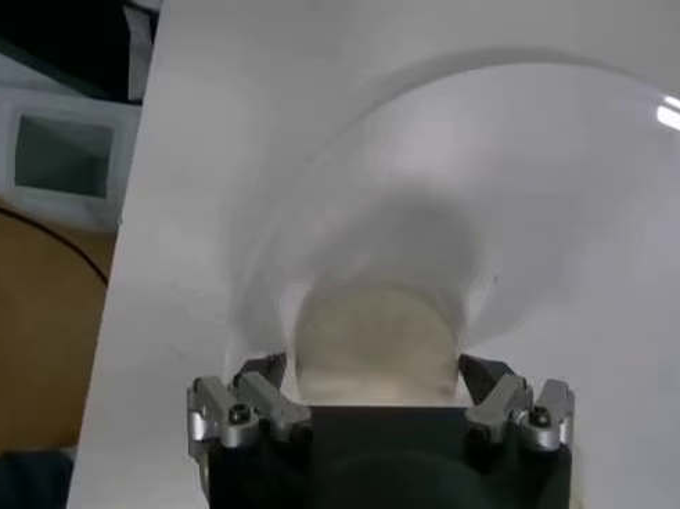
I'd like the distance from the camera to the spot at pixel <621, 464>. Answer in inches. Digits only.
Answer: 9.3
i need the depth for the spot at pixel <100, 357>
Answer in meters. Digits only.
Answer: 0.249
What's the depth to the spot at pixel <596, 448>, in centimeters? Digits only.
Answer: 23.7
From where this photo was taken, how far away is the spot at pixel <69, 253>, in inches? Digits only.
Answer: 39.8
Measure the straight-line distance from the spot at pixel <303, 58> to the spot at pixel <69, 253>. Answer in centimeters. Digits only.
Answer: 95.1
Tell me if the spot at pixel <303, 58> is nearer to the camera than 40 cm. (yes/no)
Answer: yes
